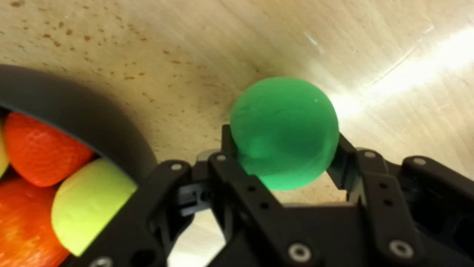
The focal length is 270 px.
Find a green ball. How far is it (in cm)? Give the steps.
Position in the image: (284, 111)
Opposite edges: (272, 78), (300, 187)
Size in the image = √((300 − 272)² + (187 − 78)²) = 113 px
Physical size ≈ 5.8 cm
Distance = focal length × physical size / size in the image = 270 × 5.8 / 113 = 13.9 cm
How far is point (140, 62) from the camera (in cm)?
15.6
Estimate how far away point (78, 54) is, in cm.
15.2
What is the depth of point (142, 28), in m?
0.146
